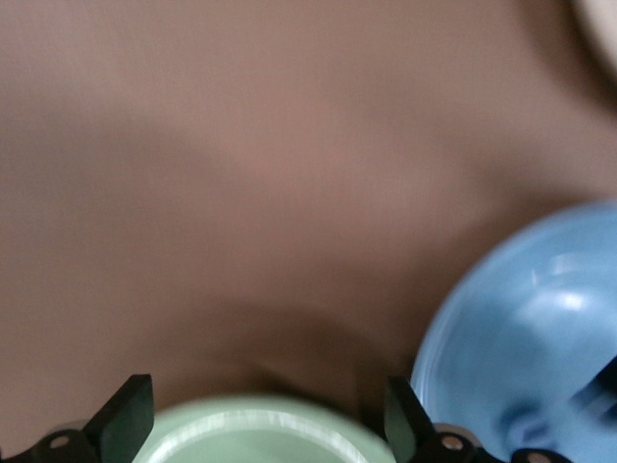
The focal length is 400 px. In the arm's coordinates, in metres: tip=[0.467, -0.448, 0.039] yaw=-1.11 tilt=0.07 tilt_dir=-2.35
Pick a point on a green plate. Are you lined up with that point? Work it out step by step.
Green plate: at (237, 443)
Going straight down, the gripper lands at: (272, 351)
Error right in the image ≈ -0.021 m
Error up in the image ≈ -0.049 m
Image right, in the arm's axes = (cos(yaw), sin(yaw)) = (cos(-1.11), sin(-1.11)) = (0.445, -0.896)
Image up, in the arm's axes = (-sin(yaw), cos(yaw)) = (0.896, 0.445)
Move = error right * image right + error up * image up = -0.021 * (0.445, -0.896) + (-0.049) * (0.896, 0.445) = (-0.053, -0.003) m
Goal = tip + move = (0.467, -0.448) + (-0.053, -0.003) = (0.414, -0.451) m
Length of the move = sqrt((-0.053)^2 + (-0.003)^2) = 0.053 m
Lined up (within 0.02 m)? 0.053 >= 0.02, so no
